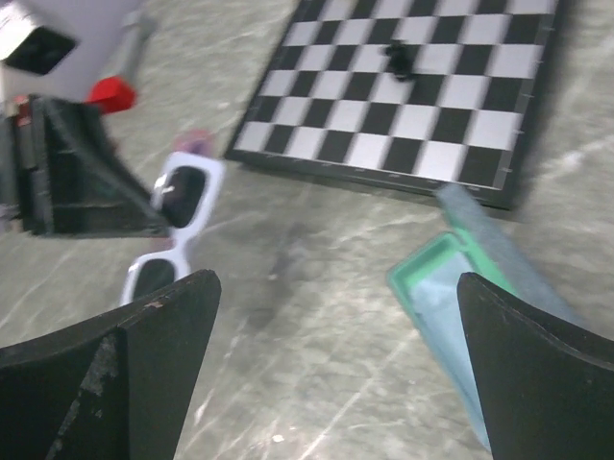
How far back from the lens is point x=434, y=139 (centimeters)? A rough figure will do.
36
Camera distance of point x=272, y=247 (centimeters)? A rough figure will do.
43
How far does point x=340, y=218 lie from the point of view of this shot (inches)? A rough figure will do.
16
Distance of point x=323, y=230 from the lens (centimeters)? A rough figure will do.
41
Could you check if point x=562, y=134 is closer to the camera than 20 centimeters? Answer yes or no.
no
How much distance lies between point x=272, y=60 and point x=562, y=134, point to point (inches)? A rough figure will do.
13
